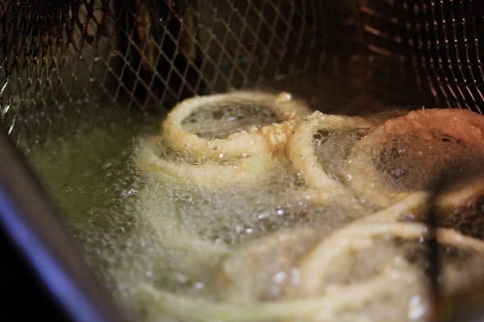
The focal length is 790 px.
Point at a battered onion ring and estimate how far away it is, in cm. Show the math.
Location: (235, 139)
Edges: (163, 134), (308, 113)
Size in pixels = √((308 − 163)² + (134 − 113)²) = 147 px
Real size ≈ 7.8 cm
Distance from the camera = focal length × real size ÷ size in pixels = 790 × 7.8 ÷ 147 = 41.9 cm
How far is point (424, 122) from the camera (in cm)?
42.6
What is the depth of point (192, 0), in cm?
47.7
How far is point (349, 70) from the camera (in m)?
0.53
